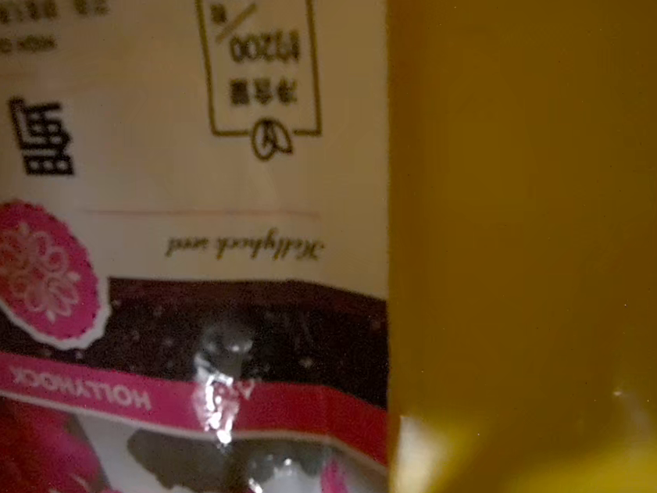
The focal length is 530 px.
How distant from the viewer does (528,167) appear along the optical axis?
0.068m

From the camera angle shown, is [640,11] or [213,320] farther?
[213,320]

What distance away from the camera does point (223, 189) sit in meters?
0.072

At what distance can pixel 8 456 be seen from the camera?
0.101 m

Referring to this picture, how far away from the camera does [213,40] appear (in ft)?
0.211

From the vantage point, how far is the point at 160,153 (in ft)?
0.235

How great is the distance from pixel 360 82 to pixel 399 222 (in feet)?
0.062

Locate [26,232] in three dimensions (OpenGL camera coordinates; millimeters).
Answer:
(-48, 2, -81)

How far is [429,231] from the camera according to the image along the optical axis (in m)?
0.074

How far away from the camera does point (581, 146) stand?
0.216 ft

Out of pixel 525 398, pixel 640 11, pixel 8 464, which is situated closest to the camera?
pixel 640 11

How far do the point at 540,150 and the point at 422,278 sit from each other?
2.2 cm

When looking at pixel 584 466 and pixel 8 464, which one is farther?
pixel 8 464

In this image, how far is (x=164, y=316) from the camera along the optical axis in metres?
0.082

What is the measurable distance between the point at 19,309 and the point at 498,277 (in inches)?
3.07

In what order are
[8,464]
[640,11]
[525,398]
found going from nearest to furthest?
[640,11] → [525,398] → [8,464]

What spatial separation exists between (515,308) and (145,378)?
0.194 feet

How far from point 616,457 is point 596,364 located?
0.052 ft

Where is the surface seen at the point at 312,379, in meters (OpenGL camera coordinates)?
(-0.003, -0.019, -0.080)

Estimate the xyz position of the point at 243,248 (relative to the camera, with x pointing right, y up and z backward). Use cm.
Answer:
(-1.2, 0.0, -7.5)

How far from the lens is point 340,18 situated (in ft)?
0.204

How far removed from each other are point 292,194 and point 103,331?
0.133 feet
